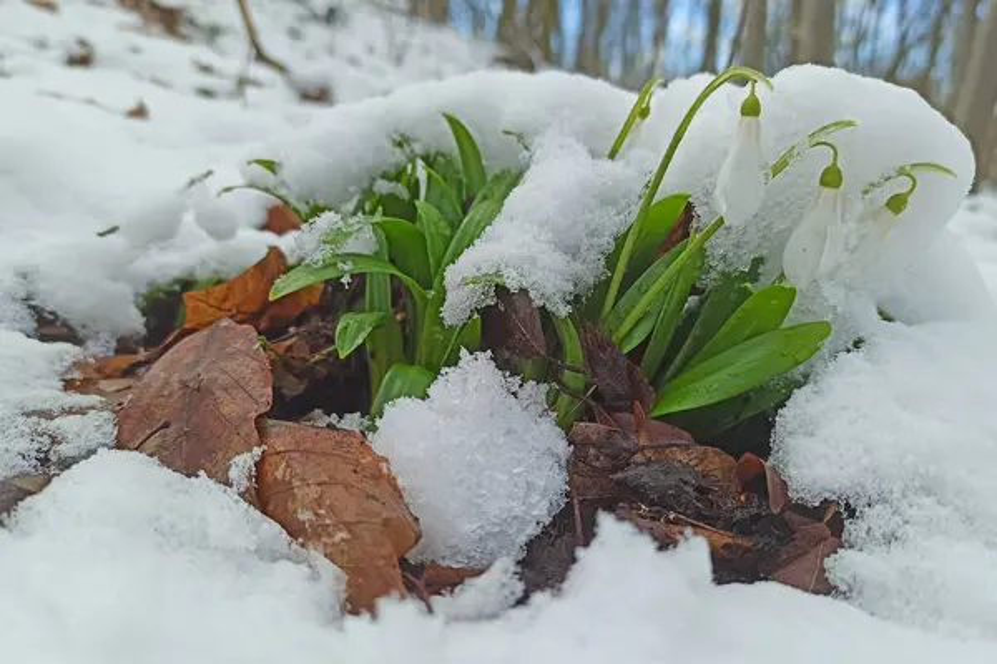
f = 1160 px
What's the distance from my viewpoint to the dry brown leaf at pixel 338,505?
around 227 millimetres

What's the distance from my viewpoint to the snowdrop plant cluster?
around 278 millimetres

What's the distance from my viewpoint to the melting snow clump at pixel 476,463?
around 244 millimetres

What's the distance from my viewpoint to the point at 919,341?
around 284 millimetres

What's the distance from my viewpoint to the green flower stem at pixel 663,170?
around 259 millimetres

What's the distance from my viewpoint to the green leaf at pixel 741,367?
around 258 millimetres

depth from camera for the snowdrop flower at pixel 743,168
around 244 millimetres

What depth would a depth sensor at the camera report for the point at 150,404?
around 259 millimetres

